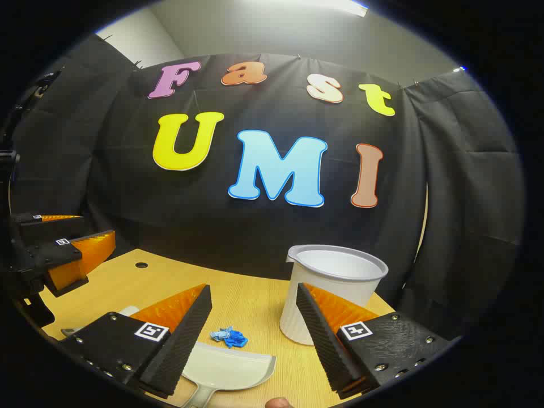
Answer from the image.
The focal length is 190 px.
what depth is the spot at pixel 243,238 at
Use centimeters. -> 62.7
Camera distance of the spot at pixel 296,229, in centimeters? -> 62.9
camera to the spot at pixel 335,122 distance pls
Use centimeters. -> 61.0
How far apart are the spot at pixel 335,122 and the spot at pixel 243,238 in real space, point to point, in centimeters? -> 58.9
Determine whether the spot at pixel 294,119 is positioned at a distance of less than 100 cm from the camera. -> yes
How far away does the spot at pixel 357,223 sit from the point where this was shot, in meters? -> 0.634
